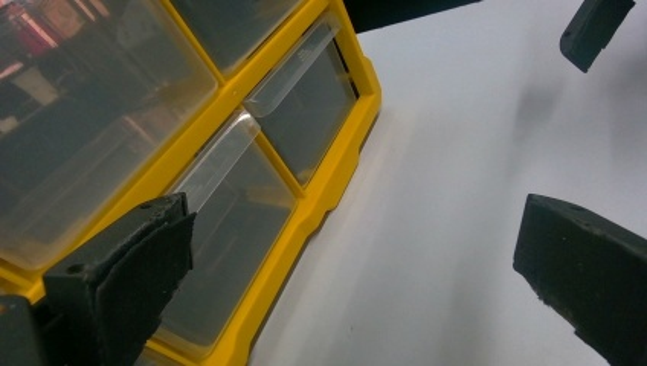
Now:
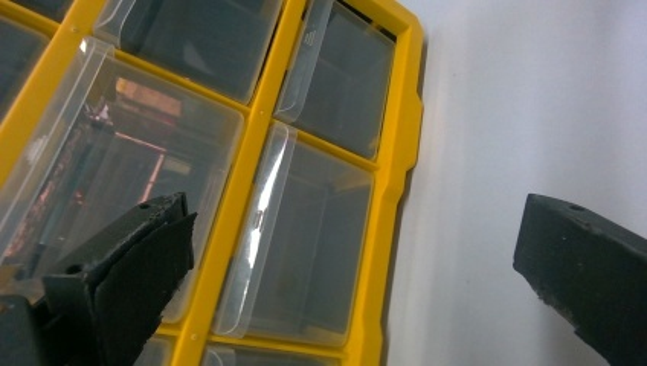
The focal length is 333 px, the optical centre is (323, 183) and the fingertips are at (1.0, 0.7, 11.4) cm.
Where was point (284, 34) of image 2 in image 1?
[284, 37]
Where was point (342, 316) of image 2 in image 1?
[213, 329]
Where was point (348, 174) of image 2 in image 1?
[272, 189]
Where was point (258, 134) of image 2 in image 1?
[223, 110]
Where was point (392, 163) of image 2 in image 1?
[320, 198]
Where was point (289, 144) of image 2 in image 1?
[247, 136]
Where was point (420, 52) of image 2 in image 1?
[373, 118]
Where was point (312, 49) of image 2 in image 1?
[301, 65]
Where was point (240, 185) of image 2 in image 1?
[180, 150]
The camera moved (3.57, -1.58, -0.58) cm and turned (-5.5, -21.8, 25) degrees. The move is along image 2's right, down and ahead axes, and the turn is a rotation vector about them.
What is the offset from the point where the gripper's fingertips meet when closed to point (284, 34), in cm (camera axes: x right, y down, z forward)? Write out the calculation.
Same point in image 1: (284, 37)
Lens distortion: small
Corrected for the turn = (284, 37) rotated by (5.5, 21.8, -25) degrees = (341, 3)
Disparity in x = 341 - 284 = 57 px
Pixels from centre = 341 - 323 = 18 px
Depth = (focal length * move right - pixels from centre * move ahead) / disparity = (333 * 3.57 - 18 * (-0.58)) / 57 = (1188.81 - (-10.44)) / 57 = 1199.25 / 57 = 21.0 cm
Right of the camera = (x - centre x) * depth / focal length = (284 - 323) * 21.0 / 333 = -2.5 cm
Down from the camera = (y - centre y) * depth / focal length = (34 - 183) * 21.0 / 333 = -9.4 cm
From the fingertips = (right, down, depth) - fingertips = (-2.5, -9.4, 21.0) - (1.0, 0.7, 11.4) = (-3.5, -10.1, 9.6) cm
Is that point where the fingertips would close? no
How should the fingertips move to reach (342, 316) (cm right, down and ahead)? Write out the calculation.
Same point in image 1: (213, 329)
Lens distortion: small
Corrected for the turn = (213, 329) rotated by (5.5, 21.8, -25) degrees = (402, 295)
Disparity in x = 402 - 342 = 60 px
Pixels from centre = 402 - 323 = 79 px
Depth = (focal length * move right - pixels from centre * move ahead) / disparity = (333 * 3.57 - 79 * (-0.58)) / 60 = (1188.81 - (-45.82)) / 60 = 1234.63 / 60 = 20.6 cm
Right of the camera = (x - centre x) * depth / focal length = (342 - 323) * 20.6 / 333 = 1.2 cm
Down from the camera = (y - centre y) * depth / focal length = (316 - 183) * 20.6 / 333 = 8.2 cm
From the fingertips = (right, down, depth) - fingertips = (1.2, 8.2, 20.6) - (1.0, 0.7, 11.4) = (0.2, 7.5, 9.2) cm
Is that point where the fingertips would close? no
